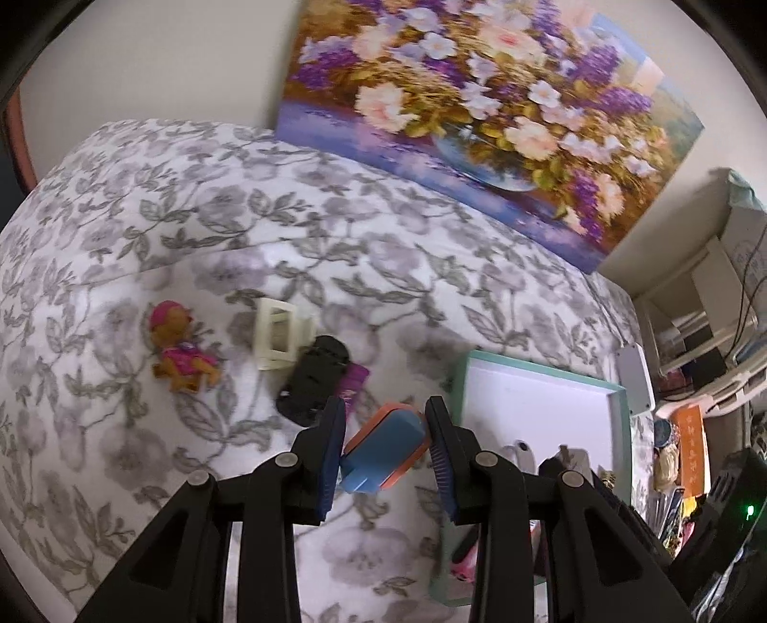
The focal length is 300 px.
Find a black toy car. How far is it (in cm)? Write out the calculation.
Location: (315, 378)
Endpoints: (293, 368), (336, 392)
Apparent size = √((336 − 293)² + (392 − 368)²) = 49 px
Real size ≈ 3.7 cm
Depth = focal length × real size ÷ apparent size = 300 × 3.7 ÷ 49 = 22.7 cm
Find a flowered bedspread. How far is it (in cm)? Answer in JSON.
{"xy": [145, 230], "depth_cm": 24.2}
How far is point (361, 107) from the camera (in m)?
0.315
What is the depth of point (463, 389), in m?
0.236
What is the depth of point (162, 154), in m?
0.296
